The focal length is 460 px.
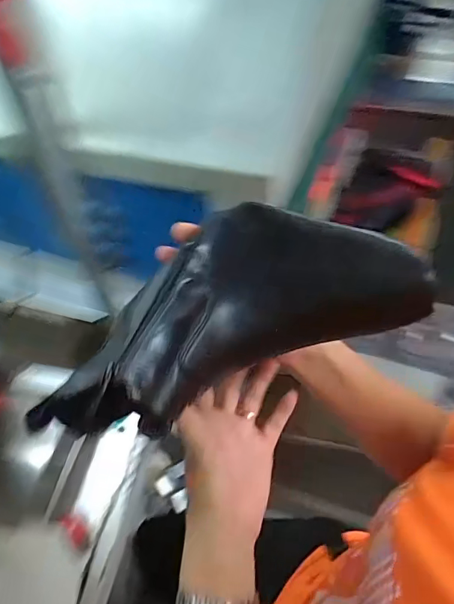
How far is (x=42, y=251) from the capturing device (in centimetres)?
100.9

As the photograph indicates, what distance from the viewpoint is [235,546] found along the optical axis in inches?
12.06

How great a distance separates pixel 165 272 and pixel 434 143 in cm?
105.8

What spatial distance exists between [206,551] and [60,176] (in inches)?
25.70

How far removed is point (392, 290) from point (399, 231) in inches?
30.42

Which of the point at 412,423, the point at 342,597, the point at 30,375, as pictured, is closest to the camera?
the point at 342,597

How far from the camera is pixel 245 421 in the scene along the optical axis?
37.6cm

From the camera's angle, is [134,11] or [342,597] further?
[134,11]

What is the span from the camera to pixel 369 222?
103.5 centimetres

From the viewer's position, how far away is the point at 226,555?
30.3 centimetres

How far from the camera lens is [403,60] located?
75.01 inches

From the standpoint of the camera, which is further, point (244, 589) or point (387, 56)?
point (387, 56)

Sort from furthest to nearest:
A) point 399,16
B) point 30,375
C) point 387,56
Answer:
point 387,56, point 399,16, point 30,375

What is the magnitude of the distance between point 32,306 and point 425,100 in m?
1.310

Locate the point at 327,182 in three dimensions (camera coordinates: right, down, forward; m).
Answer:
(0.245, -0.292, 1.113)

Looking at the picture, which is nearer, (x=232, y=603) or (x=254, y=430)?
(x=232, y=603)

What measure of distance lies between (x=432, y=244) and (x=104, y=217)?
2.291 ft

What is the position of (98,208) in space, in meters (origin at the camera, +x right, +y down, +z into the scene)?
(-0.231, -0.168, 0.819)

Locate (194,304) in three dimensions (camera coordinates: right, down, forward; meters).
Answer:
(-0.020, 0.001, 0.287)

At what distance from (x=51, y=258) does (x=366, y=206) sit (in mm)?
724

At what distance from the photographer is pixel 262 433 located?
1.256ft

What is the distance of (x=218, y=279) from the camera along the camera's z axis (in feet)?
1.001

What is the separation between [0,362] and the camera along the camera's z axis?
0.687m
